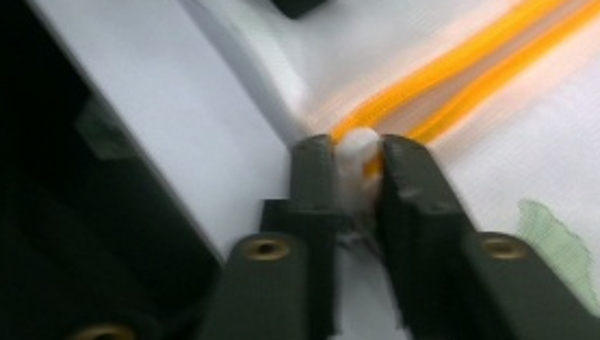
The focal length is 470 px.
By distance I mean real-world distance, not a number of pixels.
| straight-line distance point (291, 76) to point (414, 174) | 4.7cm. |
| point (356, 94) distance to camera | 12.1cm. |
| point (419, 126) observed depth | 11.8cm. |
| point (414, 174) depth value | 8.3cm. |
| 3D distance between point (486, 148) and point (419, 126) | 1.8cm. |
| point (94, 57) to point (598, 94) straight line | 14.4cm. |
